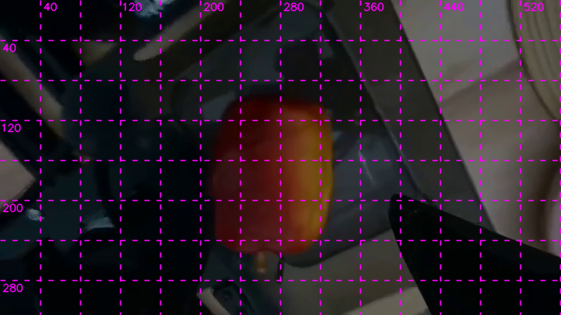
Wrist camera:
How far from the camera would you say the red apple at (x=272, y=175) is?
Approx. 0.14 m.
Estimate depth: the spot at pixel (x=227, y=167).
Approx. 0.14 m.
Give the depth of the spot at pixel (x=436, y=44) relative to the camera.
Approx. 0.18 m.
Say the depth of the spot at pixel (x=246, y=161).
Approx. 0.14 m.
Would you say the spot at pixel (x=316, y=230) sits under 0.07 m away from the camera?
No.
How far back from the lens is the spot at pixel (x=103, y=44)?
Approx. 0.19 m.
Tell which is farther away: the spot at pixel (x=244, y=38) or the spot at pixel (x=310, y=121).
The spot at pixel (x=244, y=38).
